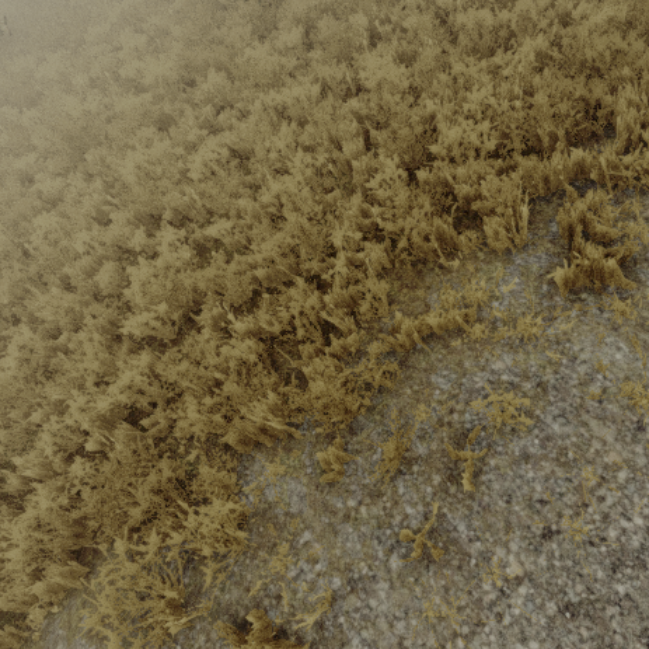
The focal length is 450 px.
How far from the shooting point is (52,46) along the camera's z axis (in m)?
10.8

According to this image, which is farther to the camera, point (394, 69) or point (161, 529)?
point (394, 69)

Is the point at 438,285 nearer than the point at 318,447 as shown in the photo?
No

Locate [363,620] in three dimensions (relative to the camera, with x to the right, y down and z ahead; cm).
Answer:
(29, 196, 323)

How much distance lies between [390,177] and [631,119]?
2.53 metres

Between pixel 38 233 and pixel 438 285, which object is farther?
pixel 38 233

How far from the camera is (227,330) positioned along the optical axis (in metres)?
5.15

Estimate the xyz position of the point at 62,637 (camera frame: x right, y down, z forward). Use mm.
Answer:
(-2068, 2465, 4085)

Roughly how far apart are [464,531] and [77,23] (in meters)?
13.9

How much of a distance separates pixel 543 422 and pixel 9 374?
5.46m

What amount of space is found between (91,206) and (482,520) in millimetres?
6621

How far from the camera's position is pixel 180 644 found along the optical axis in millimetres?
3641

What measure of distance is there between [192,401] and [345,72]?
513 centimetres

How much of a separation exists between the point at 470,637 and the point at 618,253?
298 cm

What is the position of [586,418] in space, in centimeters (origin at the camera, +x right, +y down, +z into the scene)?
(193, 68, 322)

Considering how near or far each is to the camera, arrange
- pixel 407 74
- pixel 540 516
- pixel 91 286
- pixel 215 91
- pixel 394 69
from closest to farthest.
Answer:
pixel 540 516 < pixel 394 69 < pixel 407 74 < pixel 91 286 < pixel 215 91

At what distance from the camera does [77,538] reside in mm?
4413

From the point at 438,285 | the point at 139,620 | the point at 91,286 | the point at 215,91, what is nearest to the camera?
the point at 139,620

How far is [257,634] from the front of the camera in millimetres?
3211

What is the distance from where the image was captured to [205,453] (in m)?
4.45

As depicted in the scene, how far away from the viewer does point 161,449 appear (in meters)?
4.67

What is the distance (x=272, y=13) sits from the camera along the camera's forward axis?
7.80 meters

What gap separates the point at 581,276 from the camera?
356 cm
